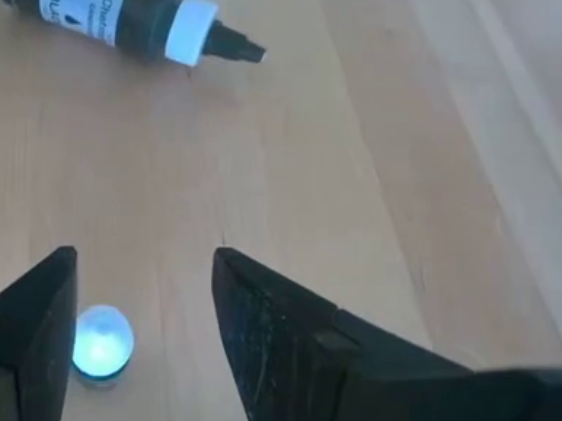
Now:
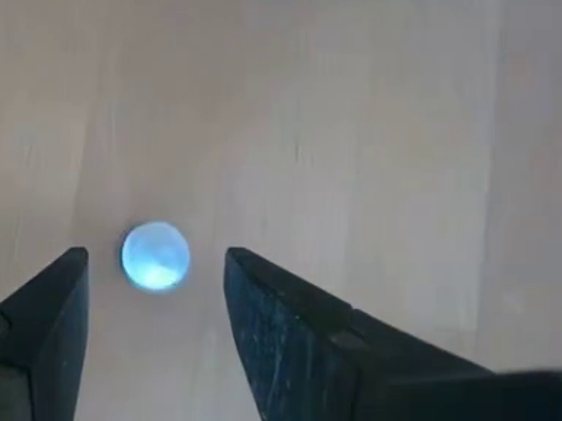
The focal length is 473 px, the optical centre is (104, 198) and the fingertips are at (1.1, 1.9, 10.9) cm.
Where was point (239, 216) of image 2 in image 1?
[177, 308]
